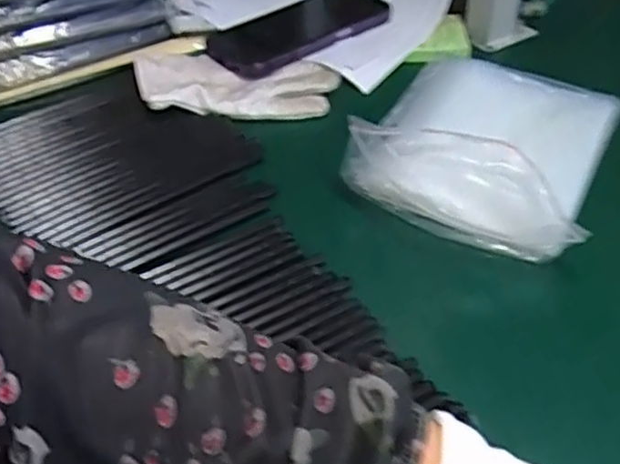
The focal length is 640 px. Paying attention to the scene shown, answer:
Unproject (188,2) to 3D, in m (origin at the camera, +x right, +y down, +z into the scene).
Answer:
(-0.120, -0.228, 0.629)

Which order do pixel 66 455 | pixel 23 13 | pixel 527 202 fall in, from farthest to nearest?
1. pixel 23 13
2. pixel 527 202
3. pixel 66 455

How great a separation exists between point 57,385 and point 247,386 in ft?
0.193

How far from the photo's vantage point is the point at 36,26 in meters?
0.543

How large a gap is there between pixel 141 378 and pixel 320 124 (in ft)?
1.067

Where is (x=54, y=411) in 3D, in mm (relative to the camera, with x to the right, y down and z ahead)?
(-77, 54, 190)

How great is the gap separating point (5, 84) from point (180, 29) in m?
0.165

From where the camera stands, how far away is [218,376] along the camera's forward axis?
207 millimetres

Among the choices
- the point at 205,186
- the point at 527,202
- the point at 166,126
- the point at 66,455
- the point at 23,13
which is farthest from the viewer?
the point at 23,13

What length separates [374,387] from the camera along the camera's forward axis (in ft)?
0.709

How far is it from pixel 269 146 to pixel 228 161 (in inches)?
1.34

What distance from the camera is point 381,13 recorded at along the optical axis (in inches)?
24.00

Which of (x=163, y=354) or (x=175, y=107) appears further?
(x=175, y=107)

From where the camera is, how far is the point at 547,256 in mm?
372

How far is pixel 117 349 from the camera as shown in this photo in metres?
0.197

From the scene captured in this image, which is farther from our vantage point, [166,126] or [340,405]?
[166,126]

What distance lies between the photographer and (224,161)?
453mm

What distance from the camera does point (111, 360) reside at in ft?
0.638

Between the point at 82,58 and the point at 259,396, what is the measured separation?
46.0cm

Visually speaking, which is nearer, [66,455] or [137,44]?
[66,455]

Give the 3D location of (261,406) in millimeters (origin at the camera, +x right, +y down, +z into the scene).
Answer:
(-16, 57, 207)

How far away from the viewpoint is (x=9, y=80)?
539mm

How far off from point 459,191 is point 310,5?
0.333 m
